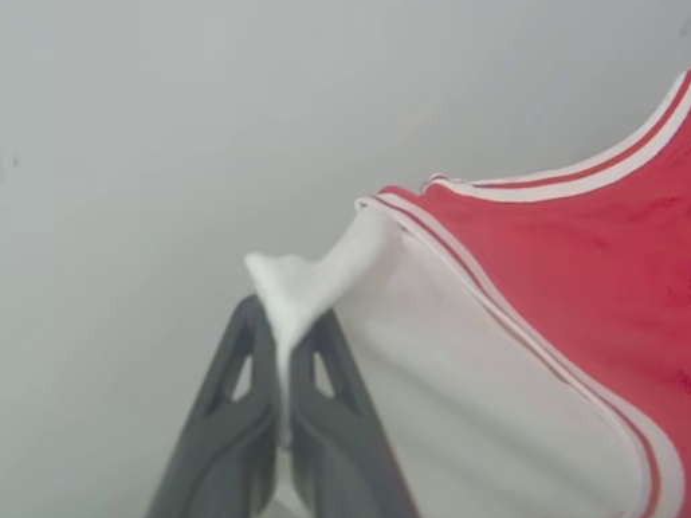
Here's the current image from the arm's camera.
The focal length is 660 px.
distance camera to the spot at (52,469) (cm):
57.3
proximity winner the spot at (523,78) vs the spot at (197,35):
spot at (197,35)
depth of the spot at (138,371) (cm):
57.2
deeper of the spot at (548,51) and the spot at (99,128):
spot at (548,51)
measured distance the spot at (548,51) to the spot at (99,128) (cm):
42.2
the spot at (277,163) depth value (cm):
55.1
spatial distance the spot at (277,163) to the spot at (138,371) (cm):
22.1
